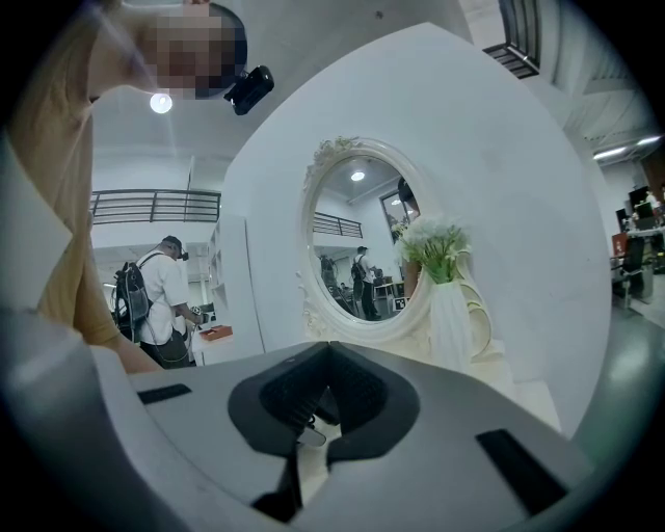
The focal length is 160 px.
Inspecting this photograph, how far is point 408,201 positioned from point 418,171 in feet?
0.251

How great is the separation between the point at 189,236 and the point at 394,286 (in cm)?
403.0

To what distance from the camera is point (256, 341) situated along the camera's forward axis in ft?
4.259

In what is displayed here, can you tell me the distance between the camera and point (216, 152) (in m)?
3.271

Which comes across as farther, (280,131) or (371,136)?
(280,131)

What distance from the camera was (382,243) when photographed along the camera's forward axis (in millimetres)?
455

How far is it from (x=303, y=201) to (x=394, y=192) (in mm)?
375

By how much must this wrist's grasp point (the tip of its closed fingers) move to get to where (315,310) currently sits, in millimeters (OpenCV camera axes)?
(-60, 130, 516)

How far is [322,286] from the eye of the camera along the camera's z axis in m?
0.644

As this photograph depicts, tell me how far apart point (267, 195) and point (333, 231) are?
2.449ft

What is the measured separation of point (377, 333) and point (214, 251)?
1.847m

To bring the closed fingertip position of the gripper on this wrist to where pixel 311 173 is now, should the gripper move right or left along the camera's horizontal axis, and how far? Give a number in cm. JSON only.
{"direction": "left", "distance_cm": 7.5}

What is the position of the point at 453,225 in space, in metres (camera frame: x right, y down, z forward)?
(0.188, -0.061, 0.203)

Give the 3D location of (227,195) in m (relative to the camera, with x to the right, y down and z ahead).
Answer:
(-1.872, -1.243, 2.369)

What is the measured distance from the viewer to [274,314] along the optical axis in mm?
1037

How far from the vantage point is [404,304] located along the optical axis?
400mm

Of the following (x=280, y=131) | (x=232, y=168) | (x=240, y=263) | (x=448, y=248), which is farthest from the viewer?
(x=232, y=168)

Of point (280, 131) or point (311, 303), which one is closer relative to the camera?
point (311, 303)

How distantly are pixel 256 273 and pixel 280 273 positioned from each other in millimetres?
474

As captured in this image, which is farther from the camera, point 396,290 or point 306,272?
point 306,272

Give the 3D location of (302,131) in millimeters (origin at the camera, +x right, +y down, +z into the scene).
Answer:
(-162, -753, 717)

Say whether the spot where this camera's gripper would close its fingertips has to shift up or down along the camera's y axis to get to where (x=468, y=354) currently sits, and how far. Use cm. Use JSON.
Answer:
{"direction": "down", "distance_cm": 9.8}

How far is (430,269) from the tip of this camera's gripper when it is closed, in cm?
23.3

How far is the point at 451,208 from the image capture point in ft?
1.008

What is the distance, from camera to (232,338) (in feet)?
4.081

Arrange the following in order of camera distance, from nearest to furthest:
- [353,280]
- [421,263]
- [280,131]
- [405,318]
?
1. [421,263]
2. [405,318]
3. [353,280]
4. [280,131]

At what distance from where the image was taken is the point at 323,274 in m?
0.649
